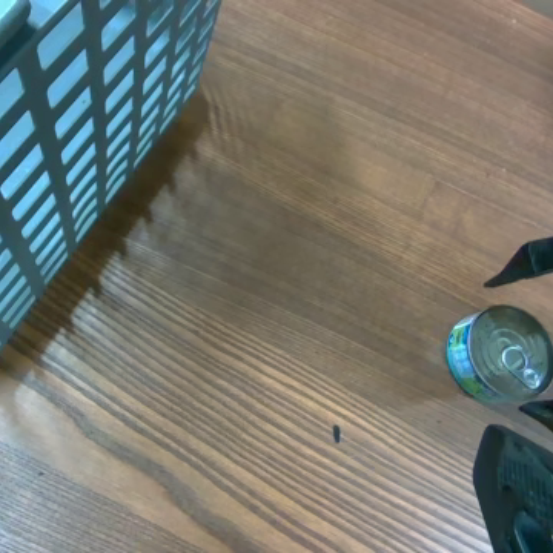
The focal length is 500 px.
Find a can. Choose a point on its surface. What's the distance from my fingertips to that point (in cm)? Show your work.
Where the fingertips would meet: at (222, 454), depth ≈ 9.5 cm
Can: at (498, 344), depth ≈ 37.2 cm
Forward = object depth − fingertip depth = 37.2 − 9.5 = 27.7 cm
Right of the fingertips ≈ 20.4 cm
Down from the fingertips ≈ 1.6 cm
Distance = √(forward² + right² + down²) = √(27.7² + 20.4² + 1.6²) = 34.4 cm
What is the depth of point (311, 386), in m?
0.389
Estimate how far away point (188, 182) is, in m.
0.432
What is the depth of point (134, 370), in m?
0.374
